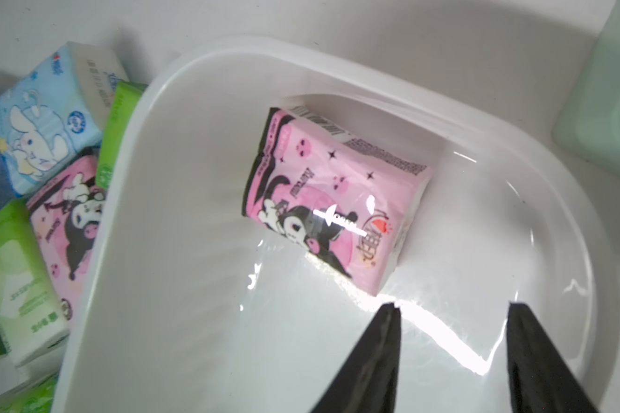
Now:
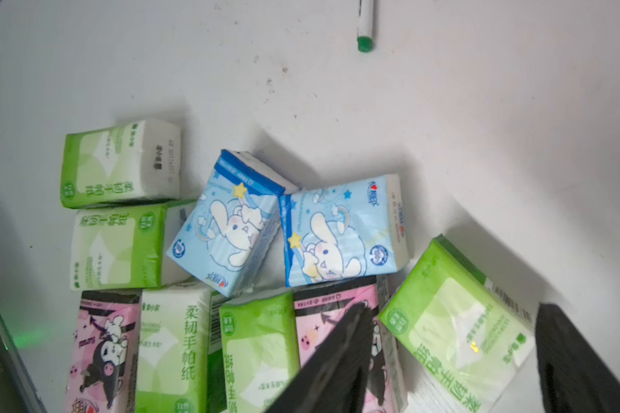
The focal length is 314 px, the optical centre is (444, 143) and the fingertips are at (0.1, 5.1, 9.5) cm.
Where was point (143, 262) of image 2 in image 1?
out of view
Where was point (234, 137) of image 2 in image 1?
out of view
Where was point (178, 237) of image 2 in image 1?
out of view
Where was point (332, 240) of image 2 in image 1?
[32, 127]
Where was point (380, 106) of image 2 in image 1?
out of view
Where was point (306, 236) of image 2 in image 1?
[10, 135]
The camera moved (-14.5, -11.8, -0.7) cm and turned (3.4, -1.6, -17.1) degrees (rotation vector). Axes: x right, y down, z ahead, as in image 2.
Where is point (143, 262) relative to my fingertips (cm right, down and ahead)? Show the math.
In image 1: out of view, so can't triangulate
Estimated depth ≈ 21.1 cm
Right of the camera ≈ -20.3 cm
Down from the camera ≈ 7.5 cm
Offset = (right, down, depth) - fingertips = (-20.3, 7.5, 21.1) - (0.1, 5.1, 9.5) = (-20.4, 2.4, 11.6) cm
Would the fingertips close on that exact spot? no
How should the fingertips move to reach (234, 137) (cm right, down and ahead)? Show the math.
In image 1: out of view, so can't triangulate
Estimated depth ≈ 23.9 cm
Right of the camera = (x - centre x) × depth / focal length = (234 - 444) × 23.9 / 314 = -16.0 cm
Down from the camera = (y - centre y) × depth / focal length = (137 - 143) × 23.9 / 314 = -0.5 cm
Offset = (right, down, depth) - fingertips = (-16.0, -0.5, 23.9) - (0.1, 5.1, 9.5) = (-16.1, -5.6, 14.4) cm
Would the fingertips close on that exact spot? no
